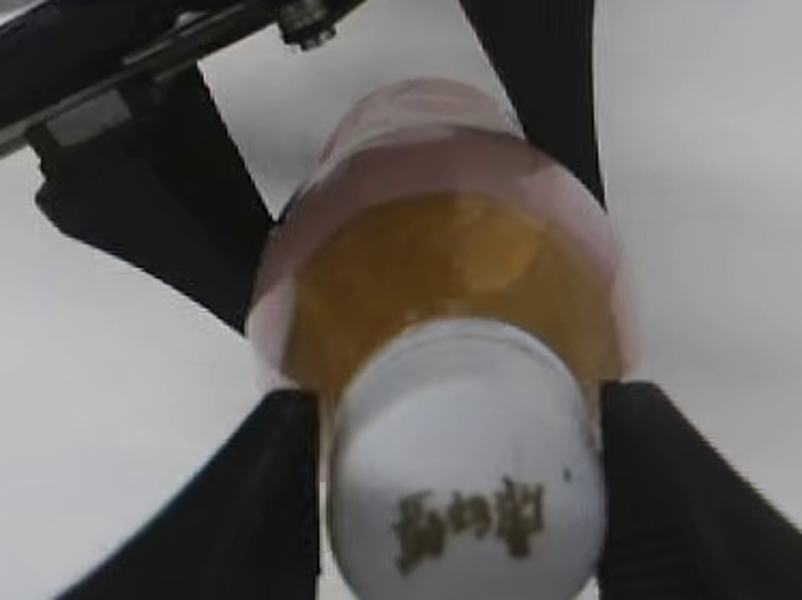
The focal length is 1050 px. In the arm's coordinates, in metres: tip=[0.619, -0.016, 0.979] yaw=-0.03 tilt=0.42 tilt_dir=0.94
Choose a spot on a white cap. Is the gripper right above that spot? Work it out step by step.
White cap: pixel (466, 504)
Spot straight below the gripper: (467, 458)
Error right in the picture ≈ -0.004 m
Error up in the picture ≈ 0.001 m
Picture right, in the arm's axes = (cos(yaw), sin(yaw)) = (cos(-0.03), sin(-0.03)) = (1.000, -0.030)
Picture up, in the arm's axes = (-sin(yaw), cos(yaw)) = (0.030, 1.000)
Move = error right × picture right + error up × picture up = -0.004 × (1.000, -0.030) + 0.001 × (0.030, 1.000) = (-0.004, 0.001) m
Goal = tip + move = (0.619, -0.016) + (-0.004, 0.001) = (0.615, -0.015) m
Distance to move = √((-0.004)² + 0.001²) = 0.004 m
Lined up (within 0.02 m)? 0.004 < 0.02, so yes
